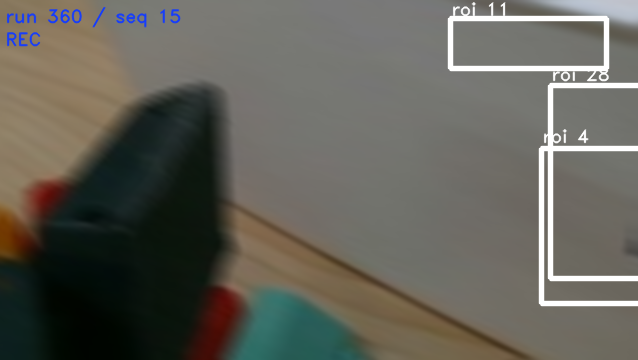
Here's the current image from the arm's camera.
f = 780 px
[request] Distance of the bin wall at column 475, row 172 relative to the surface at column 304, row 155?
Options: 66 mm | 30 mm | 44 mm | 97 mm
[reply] 66 mm
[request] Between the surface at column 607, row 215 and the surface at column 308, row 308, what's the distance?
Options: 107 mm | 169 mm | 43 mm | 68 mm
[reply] 107 mm
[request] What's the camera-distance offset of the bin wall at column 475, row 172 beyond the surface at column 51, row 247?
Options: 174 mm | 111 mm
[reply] 111 mm
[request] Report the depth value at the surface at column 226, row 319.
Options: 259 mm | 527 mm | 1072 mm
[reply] 259 mm
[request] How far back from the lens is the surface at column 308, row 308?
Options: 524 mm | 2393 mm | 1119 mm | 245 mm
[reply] 245 mm
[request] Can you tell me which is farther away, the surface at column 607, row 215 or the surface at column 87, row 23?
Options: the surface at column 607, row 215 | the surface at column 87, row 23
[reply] the surface at column 87, row 23
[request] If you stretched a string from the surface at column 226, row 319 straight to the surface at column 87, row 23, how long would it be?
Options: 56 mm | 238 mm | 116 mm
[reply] 238 mm
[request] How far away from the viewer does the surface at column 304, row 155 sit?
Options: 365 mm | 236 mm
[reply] 236 mm
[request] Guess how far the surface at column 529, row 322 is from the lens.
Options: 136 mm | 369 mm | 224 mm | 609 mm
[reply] 224 mm
